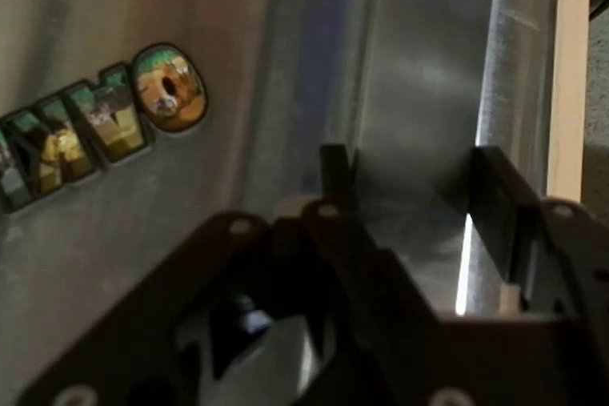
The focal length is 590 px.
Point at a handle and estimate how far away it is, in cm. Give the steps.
Location: (434, 9)
Edges: (362, 57), (484, 71)
Size in pixels = sqrt((484 - 362)^2 + (71 - 57)^2) = 123 px
Actual size ≈ 3.7 cm
Depth = focal length * actual size / size in pixels = 590 * 3.7 / 123 = 17.7 cm
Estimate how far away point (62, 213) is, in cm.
20.2
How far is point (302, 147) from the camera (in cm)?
21.4
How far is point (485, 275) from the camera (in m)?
0.209
